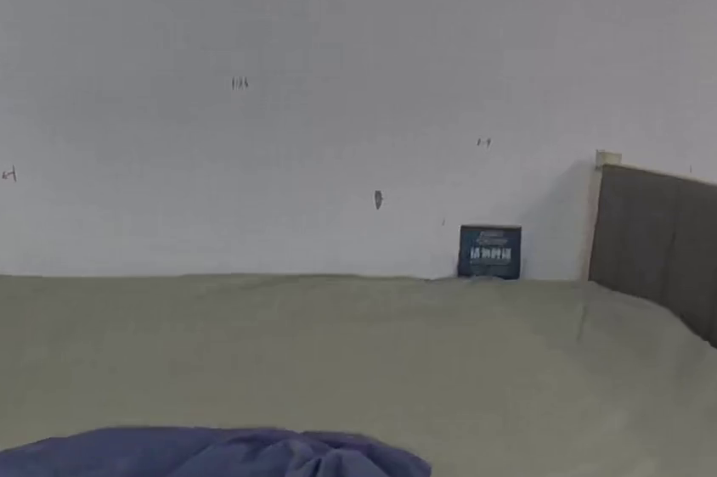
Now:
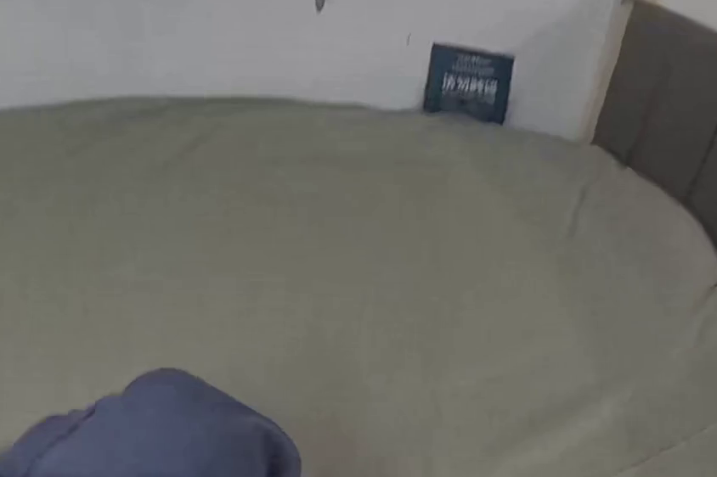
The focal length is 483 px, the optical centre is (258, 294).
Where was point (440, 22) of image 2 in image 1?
[464, 207]
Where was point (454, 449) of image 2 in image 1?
[535, 446]
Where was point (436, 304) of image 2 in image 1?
[500, 381]
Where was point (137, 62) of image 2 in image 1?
[235, 246]
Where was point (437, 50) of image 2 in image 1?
[465, 230]
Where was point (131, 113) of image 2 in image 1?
[241, 284]
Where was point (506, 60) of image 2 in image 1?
[516, 230]
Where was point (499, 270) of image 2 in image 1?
[535, 361]
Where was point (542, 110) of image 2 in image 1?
[546, 264]
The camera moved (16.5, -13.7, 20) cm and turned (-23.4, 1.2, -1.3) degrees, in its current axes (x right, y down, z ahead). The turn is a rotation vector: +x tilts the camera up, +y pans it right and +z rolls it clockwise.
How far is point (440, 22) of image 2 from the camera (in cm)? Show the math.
Same point in image 1: (464, 207)
Lens distortion: too large to triangulate
Estimated depth ≈ 78.0 cm
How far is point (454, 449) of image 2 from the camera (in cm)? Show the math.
Same point in image 1: (535, 446)
Lens distortion: too large to triangulate
Estimated depth ≈ 32.0 cm
